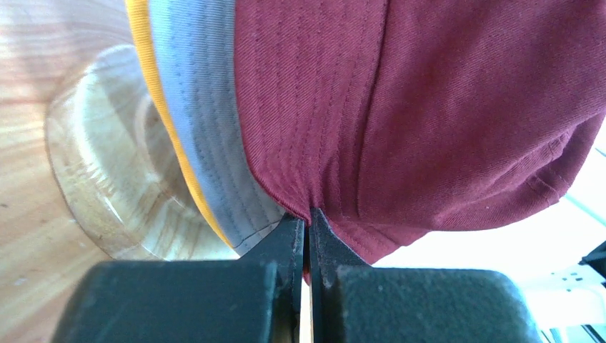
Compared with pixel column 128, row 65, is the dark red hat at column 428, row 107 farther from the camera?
No.
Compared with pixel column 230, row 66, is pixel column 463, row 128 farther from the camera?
Yes.
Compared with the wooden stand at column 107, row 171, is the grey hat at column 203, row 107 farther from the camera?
No.
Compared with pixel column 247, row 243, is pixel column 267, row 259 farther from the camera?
No.
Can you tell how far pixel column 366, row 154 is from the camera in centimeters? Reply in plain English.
Along the camera's viewing axis, pixel column 366, row 154 is 14.0 centimetres out.
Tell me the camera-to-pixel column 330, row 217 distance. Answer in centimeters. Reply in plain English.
Seen from the camera, pixel column 330, row 217 lies at a depth of 14.9 centimetres.
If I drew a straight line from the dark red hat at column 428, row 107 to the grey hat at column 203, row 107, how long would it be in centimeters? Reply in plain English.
As the crow flies, the dark red hat at column 428, row 107 to the grey hat at column 203, row 107 is 9.1 centimetres.
